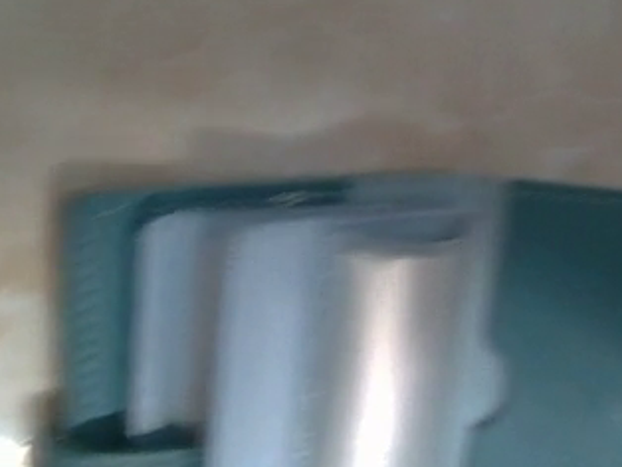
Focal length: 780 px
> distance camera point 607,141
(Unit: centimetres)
20.9 cm
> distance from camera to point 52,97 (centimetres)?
12.9 cm
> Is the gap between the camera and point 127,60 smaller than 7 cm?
nope
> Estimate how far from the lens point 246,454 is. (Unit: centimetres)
14.6 cm
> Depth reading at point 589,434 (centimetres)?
18.4 cm
